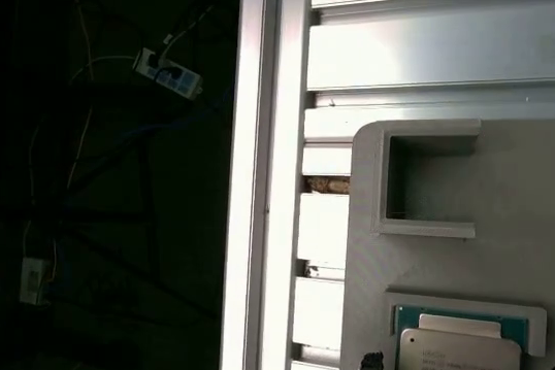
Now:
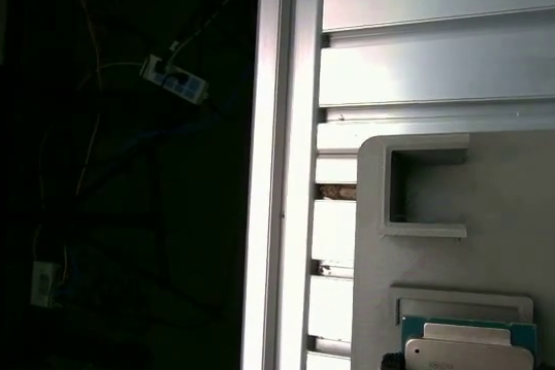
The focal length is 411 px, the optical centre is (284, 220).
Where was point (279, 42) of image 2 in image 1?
[264, 19]
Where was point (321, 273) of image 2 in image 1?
[308, 274]
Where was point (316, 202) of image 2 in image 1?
[302, 196]
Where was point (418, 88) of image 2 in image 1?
[417, 69]
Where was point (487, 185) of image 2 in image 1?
[493, 177]
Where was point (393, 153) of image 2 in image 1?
[392, 140]
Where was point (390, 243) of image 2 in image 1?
[386, 243]
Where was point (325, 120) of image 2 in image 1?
[314, 105]
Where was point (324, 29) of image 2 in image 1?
[313, 4]
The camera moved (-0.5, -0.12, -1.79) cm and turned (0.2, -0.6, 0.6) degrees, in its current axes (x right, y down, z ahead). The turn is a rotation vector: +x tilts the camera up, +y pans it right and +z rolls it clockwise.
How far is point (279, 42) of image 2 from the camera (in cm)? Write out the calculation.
In image 1: (264, 19)
Lens distortion: small
With the camera's turn undone = (264, 19) rotated by (-0.2, 0.6, -0.6) degrees = (266, 21)
Shift in y = 21 - 42 = -21 px
Pixels from centre = 21 - 220 = -199 px
Depth = (focal length * move down - pixels from centre * move ahead) / shift = (411 * (-0.12) - (-199) * (-1.79)) / (-21) = (-49.32 - 356.21) / (-21) = -405.53 / (-21) = 19.3 cm
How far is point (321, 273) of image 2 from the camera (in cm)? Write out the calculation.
In image 1: (308, 274)
Lens distortion: small
With the camera's turn undone = (308, 274) rotated by (-0.2, 0.6, -0.6) degrees = (313, 275)
Shift in x = 313 - 321 = -8 px, too small to triangulate
Depth by eye ≈ 19.6 cm
